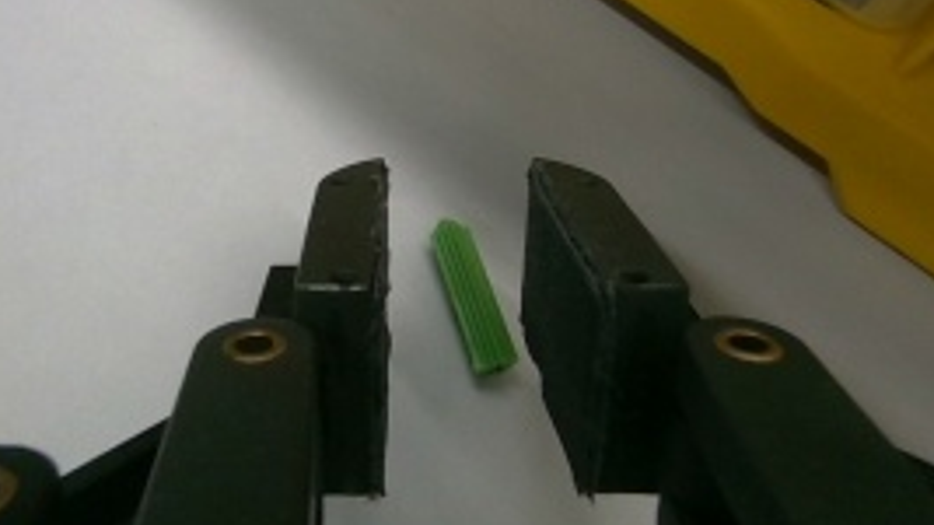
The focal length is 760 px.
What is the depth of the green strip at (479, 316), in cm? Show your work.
Actual span ~ 2.4 cm
Edge pixels: (449, 223), (496, 370)
Apparent span = sqrt((496 - 449)**2 + (370 - 223)**2) = 154 px
Depth = focal length * actual span / apparent span = 760 * 2.4 / 154 = 11.8 cm
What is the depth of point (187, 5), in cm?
14.5
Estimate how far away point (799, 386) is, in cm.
6.3
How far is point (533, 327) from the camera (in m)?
0.11
